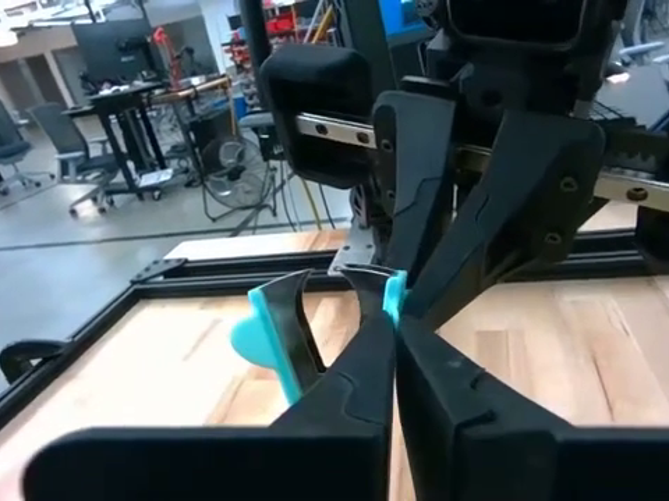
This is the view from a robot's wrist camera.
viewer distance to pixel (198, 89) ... 4.206 m.
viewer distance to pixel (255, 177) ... 3.650 m.
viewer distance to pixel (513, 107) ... 0.149 m.
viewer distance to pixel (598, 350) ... 0.376 m.
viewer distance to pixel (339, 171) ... 0.207 m.
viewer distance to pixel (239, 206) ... 3.588 m.
